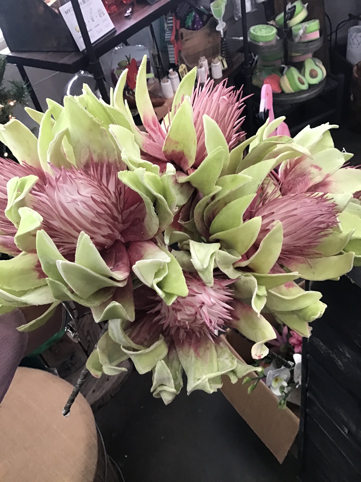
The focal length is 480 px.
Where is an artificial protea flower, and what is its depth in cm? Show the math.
Position in the image: (178, 339)
Edge pixels: (89, 362), (232, 326)
Size in the image = √((232 - 89)² + (362 - 326)²) = 147 px
Actual size ≈ 14.3 cm
Distance from the camera = focal length · actual size / size in the image = 480 · 14.3 / 147 = 46.7 cm
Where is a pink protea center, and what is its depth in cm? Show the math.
Position in the image: (89, 207)
Edge pixels: (33, 197), (145, 215)
Size in the image = √((145 - 33)² + (215 - 197)²) = 113 px
Actual size ≈ 10.3 cm
Distance from the camera = focal length · actual size / size in the image = 480 · 10.3 / 113 = 43.8 cm
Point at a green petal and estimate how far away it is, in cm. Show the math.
Position in the image: (144, 97)
Edge pixels: (144, 55), (146, 127)
Size in the image = √((146 - 144)² + (127 - 55)²) = 72 px
Actual size ≈ 7.4 cm
Distance from the camera = focal length · actual size / size in the image = 480 · 7.4 / 72 = 49.3 cm
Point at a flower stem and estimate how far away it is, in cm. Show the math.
Position in the image: (79, 382)
Edge pixels: (64, 416), (107, 323)
Size in the image = √((107 - 64)² + (416 - 323)²) = 102 px
Actual size ≈ 11.5 cm
Distance from the camera = focal length · actual size / size in the image = 480 · 11.5 / 102 = 54.1 cm
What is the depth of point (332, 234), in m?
0.466
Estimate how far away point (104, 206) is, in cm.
43.6
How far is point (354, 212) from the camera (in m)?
0.486
